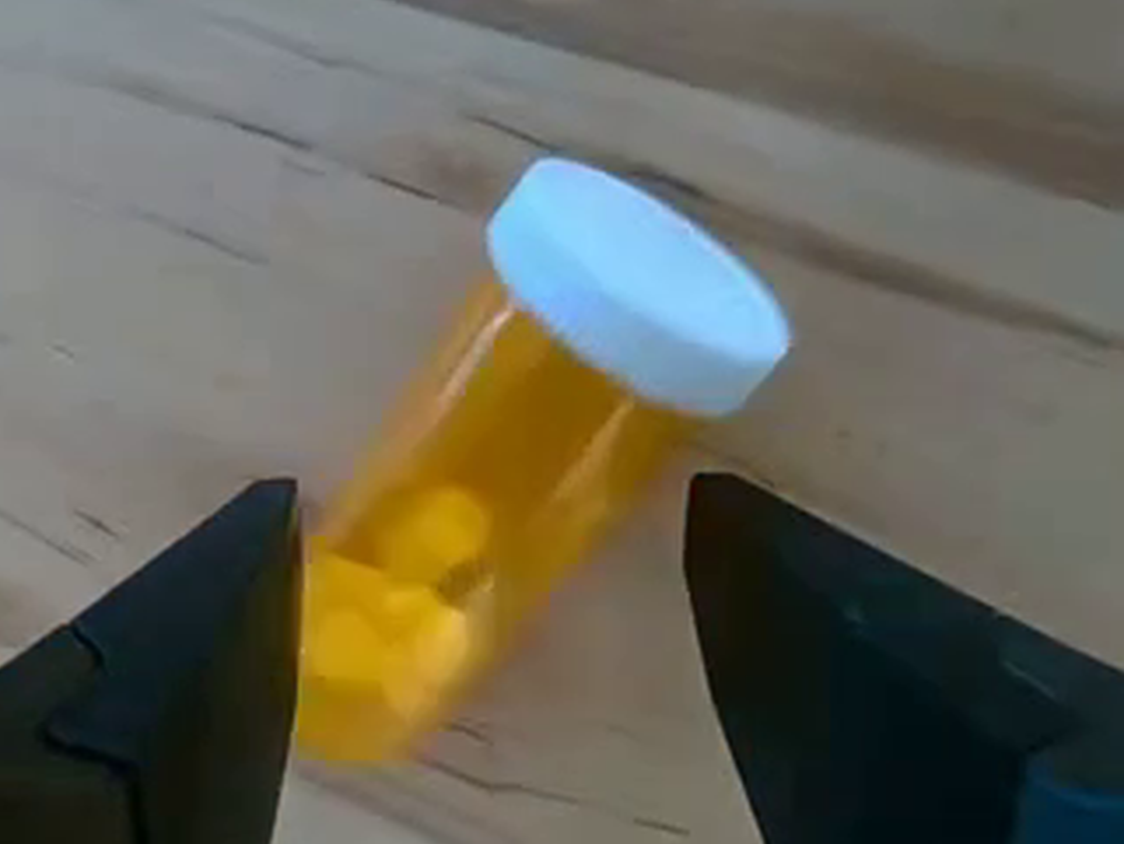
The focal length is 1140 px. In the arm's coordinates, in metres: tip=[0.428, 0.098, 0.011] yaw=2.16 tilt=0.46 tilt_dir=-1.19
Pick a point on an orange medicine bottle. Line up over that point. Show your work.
Orange medicine bottle: at (495, 499)
Spot straight below the gripper: (522, 513)
Error right in the picture ≈ -0.002 m
Error up in the picture ≈ 0.001 m
Picture right, in the arm's axes = (cos(yaw), sin(yaw)) = (cos(2.16), sin(2.16)) = (-0.556, 0.831)
Picture up, in the arm's axes = (-sin(yaw), cos(yaw)) = (-0.831, -0.556)
Move = error right * picture right + error up * picture up = -0.002 * (-0.556, 0.831) + 0.001 * (-0.831, -0.556) = (0.000, -0.002) m
New position = tip + move = (0.428, 0.098) + (0.000, -0.002) = (0.428, 0.096) m
Length of the move = sqrt(0.000^2 + (-0.002)^2) = 0.002 m
Lined up before moving (within 0.02 m)? 0.002 < 0.02, so yes
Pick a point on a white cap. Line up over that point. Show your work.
White cap: at (639, 281)
Spot straight below the gripper: (522, 513)
Error right in the picture ≈ 0.013 m
Error up in the picture ≈ 0.026 m
Picture right, in the arm's axes = (cos(yaw), sin(yaw)) = (cos(2.16), sin(2.16)) = (-0.556, 0.831)
Picture up, in the arm's axes = (-sin(yaw), cos(yaw)) = (-0.831, -0.556)
Move = error right * picture right + error up * picture up = 0.013 * (-0.556, 0.831) + 0.026 * (-0.831, -0.556) = (-0.029, -0.004) m
New position = tip + move = (0.428, 0.098) + (-0.029, -0.004) = (0.399, 0.094) m
Length of the move = sqrt((-0.029)^2 + (-0.004)^2) = 0.029 m
Lined up before moving (within 0.02 m)? 0.029 >= 0.02, so no
